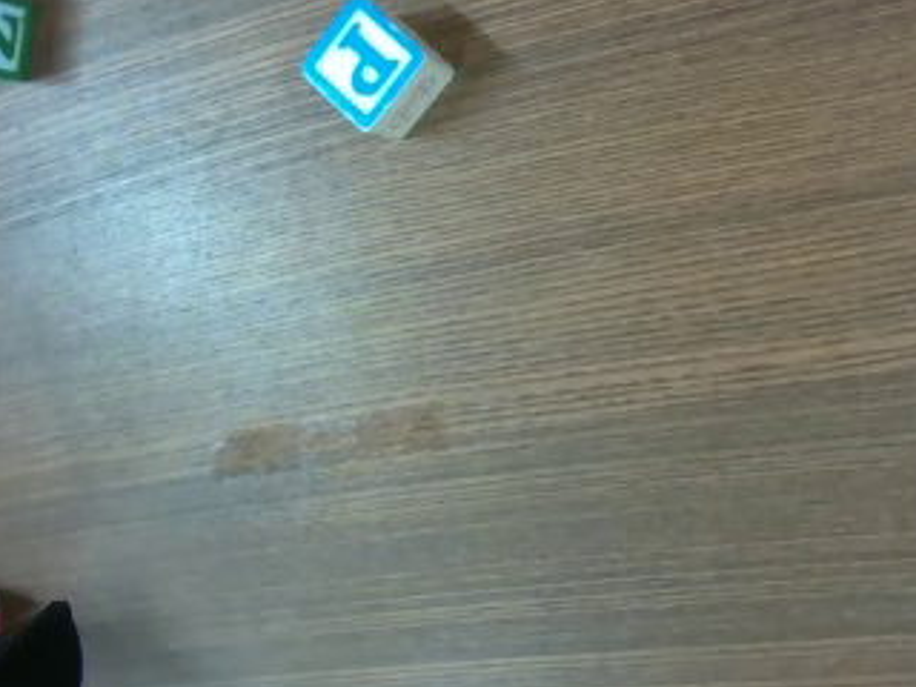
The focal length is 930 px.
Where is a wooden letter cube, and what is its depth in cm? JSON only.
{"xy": [379, 72], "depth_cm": 27.3}
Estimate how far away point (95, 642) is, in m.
0.355
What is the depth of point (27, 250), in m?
0.342
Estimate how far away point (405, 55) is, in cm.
27.1
